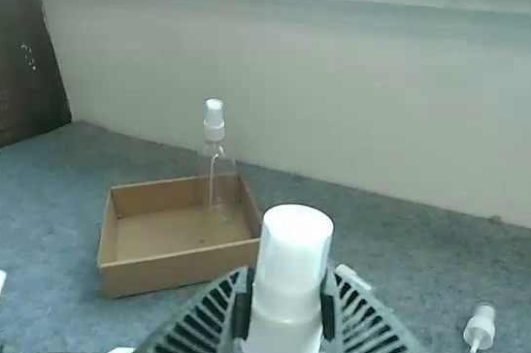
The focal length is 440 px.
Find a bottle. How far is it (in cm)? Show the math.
Position in the image: (221, 194)
Edge pixels: (199, 161), (229, 158)
Size in the image = sqrt((229 - 199)**2 + (161 - 158)**2) = 30 px
Real size ~ 3.4 cm
Distance = focal length * real size / size in the image = 440 * 3.4 / 30 = 49.9 cm
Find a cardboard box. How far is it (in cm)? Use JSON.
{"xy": [161, 242], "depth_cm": 48.2}
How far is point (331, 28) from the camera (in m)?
0.504
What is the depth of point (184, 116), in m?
0.666
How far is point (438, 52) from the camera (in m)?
0.468
